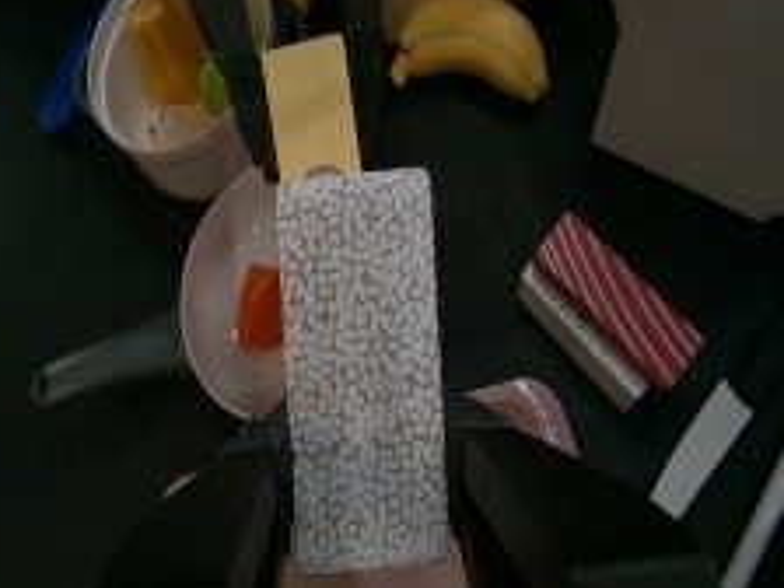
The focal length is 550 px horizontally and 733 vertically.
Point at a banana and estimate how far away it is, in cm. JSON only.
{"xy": [481, 36], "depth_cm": 32.3}
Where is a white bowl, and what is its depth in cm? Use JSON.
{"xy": [197, 169], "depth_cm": 35.0}
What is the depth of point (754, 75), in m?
0.23
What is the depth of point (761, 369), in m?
0.26
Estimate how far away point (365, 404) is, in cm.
11.5
